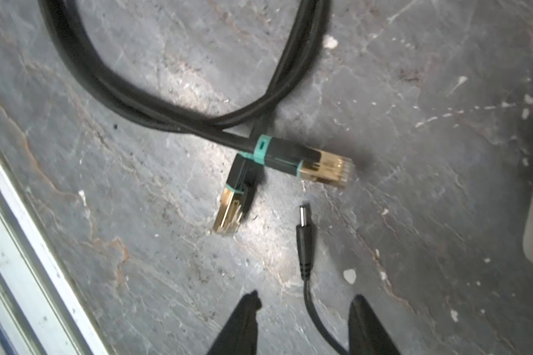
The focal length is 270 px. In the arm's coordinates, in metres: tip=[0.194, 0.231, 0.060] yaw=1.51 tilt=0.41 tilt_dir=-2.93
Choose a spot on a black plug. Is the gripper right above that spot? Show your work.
Black plug: at (305, 230)
Going straight down, the gripper lands at: (312, 248)
Error right in the picture ≈ -0.004 m
Error up in the picture ≈ 0.009 m
Picture right, in the arm's axes = (cos(yaw), sin(yaw)) = (cos(1.51), sin(1.51)) = (0.061, 0.998)
Picture up, in the arm's axes = (-sin(yaw), cos(yaw)) = (-0.998, 0.061)
Move = error right * picture right + error up * picture up = -0.004 * (0.061, 0.998) + 0.009 * (-0.998, 0.061) = (-0.009, -0.003) m
Target = tip + move = (0.194, 0.231) + (-0.009, -0.003) = (0.185, 0.228) m
Length of the move = sqrt((-0.009)^2 + (-0.003)^2) = 0.009 m
Lined up (within 0.02 m)? 0.009 < 0.02, so yes
